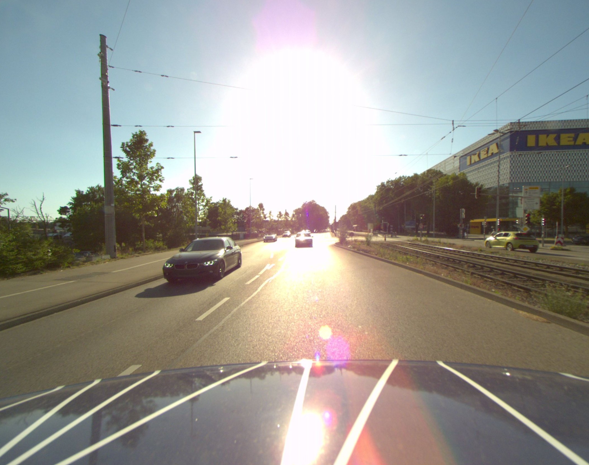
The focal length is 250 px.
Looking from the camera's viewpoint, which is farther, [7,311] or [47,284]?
[47,284]

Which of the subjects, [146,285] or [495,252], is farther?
[495,252]

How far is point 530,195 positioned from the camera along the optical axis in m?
24.3

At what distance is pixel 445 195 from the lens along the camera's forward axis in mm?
63202

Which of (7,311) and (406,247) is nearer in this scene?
(7,311)

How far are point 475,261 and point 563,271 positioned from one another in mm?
3220

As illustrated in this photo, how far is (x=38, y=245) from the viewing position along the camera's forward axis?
10991mm

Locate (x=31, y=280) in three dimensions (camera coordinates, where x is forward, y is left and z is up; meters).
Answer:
(9.25, 8.91, -1.64)

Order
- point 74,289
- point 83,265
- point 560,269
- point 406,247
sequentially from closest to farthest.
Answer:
1. point 74,289
2. point 560,269
3. point 83,265
4. point 406,247

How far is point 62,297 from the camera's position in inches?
280

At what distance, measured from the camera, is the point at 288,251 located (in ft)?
67.1

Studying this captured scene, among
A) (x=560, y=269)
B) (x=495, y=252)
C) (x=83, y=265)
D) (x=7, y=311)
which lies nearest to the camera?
(x=7, y=311)

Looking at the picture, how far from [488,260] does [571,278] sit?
4758mm

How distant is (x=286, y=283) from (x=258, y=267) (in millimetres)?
4205

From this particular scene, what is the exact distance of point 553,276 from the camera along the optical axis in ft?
27.0

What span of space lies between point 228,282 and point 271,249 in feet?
46.7

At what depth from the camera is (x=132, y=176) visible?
18483 millimetres

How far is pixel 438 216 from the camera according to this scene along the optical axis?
216 feet

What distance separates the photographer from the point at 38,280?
30.7ft

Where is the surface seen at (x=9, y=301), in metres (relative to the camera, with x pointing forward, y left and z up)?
(6.78, 7.03, -1.71)

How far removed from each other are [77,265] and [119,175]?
24.9 ft

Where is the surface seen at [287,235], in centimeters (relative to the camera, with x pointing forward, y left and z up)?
(5994, 125, -60)

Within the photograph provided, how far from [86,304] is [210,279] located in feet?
9.65
